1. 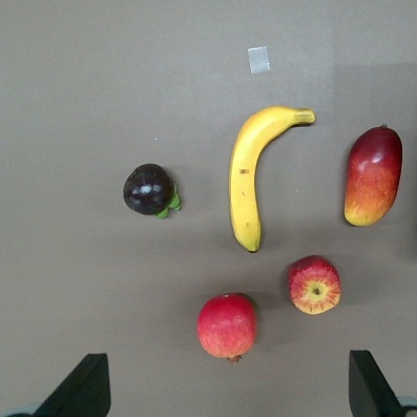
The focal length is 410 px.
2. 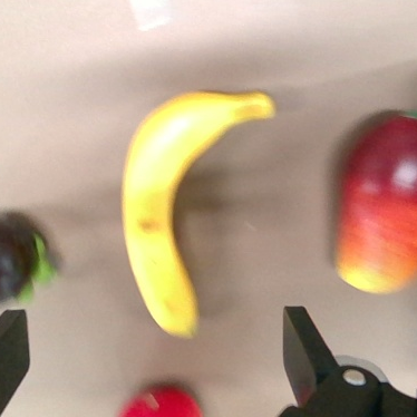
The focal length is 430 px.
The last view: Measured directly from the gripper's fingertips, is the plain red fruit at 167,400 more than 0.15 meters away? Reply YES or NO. YES
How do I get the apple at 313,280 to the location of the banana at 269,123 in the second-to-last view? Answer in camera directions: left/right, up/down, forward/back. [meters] Left by 0.052 meters, then up by 0.186 meters, then back by 0.004 meters
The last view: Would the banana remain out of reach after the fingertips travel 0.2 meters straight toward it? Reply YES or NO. NO
